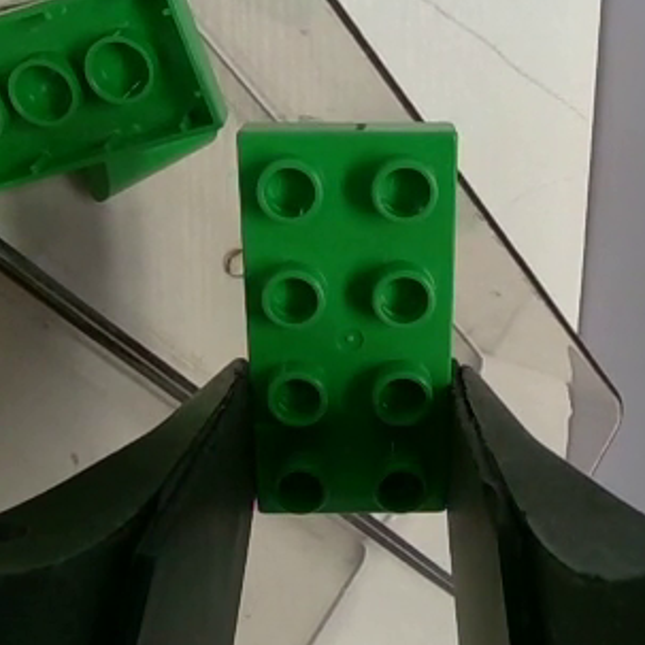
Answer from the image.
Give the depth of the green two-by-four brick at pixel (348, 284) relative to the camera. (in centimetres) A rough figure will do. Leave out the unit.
13
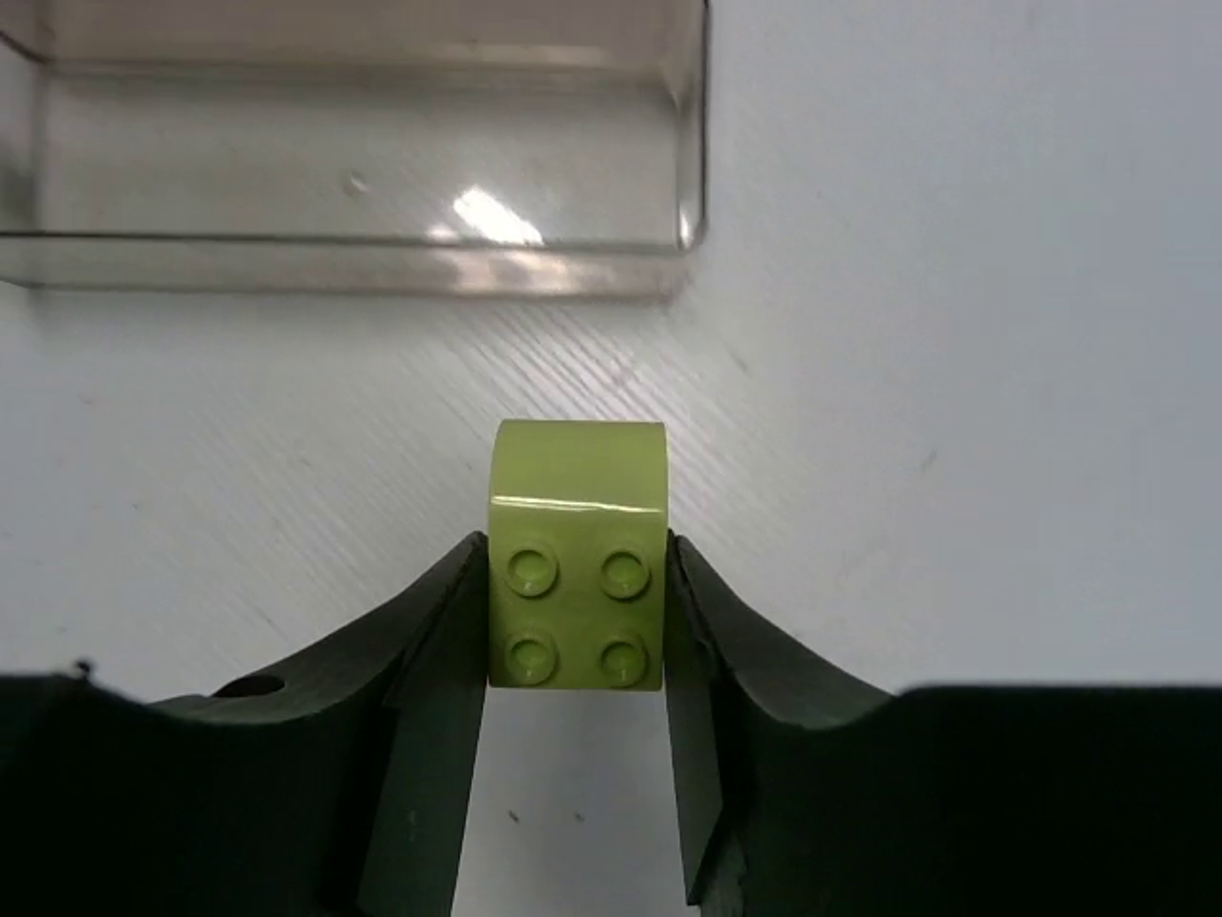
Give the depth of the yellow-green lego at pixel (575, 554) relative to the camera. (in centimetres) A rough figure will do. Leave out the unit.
13
